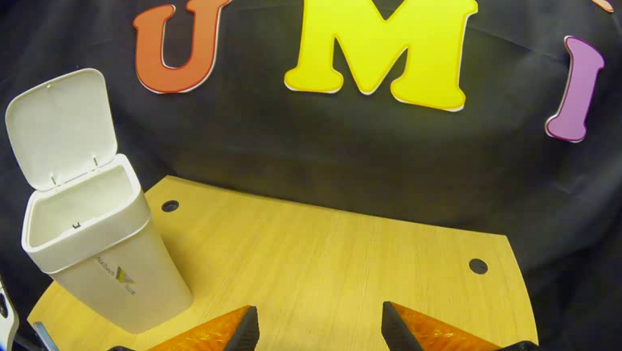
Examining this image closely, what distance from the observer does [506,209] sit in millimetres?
519

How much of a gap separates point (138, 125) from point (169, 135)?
135 mm

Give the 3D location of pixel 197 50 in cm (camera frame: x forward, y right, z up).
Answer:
(48.9, -26.2, 33.2)

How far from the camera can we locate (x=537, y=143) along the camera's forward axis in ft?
1.314

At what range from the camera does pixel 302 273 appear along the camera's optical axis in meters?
0.482

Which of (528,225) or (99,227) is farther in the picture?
(528,225)

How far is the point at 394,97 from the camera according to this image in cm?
45.2

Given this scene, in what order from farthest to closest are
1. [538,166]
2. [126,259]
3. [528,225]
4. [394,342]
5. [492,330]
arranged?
1. [528,225]
2. [538,166]
3. [492,330]
4. [126,259]
5. [394,342]

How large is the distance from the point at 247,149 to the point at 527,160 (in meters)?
0.660

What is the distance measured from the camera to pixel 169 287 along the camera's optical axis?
32.9cm

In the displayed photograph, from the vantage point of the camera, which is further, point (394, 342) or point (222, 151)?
point (222, 151)

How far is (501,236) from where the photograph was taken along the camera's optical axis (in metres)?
0.571

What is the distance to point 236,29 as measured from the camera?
0.450 meters

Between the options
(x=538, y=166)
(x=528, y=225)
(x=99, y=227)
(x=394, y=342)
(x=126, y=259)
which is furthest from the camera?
(x=528, y=225)

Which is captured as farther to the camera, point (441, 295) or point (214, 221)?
point (214, 221)

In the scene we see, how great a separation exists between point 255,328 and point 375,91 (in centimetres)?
46.4

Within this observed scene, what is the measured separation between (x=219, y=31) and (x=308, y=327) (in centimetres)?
68.7

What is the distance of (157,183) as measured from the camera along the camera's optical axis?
2.451 ft

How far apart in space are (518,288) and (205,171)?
2.936 ft

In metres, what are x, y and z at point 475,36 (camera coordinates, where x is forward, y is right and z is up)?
(0.349, 0.307, 0.311)

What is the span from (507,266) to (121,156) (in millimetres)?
892

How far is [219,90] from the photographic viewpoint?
0.526 metres

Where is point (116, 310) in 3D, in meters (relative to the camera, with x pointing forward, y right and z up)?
(0.252, -0.301, -0.221)
